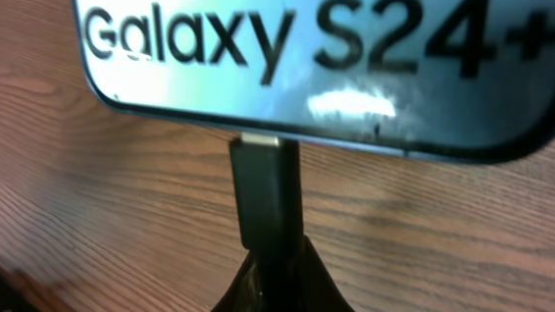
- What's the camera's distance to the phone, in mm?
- It's about 35 mm away.
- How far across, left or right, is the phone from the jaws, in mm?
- 14 mm right or so.
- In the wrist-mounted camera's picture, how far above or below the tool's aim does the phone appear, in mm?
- 64 mm up relative to the gripper axis.
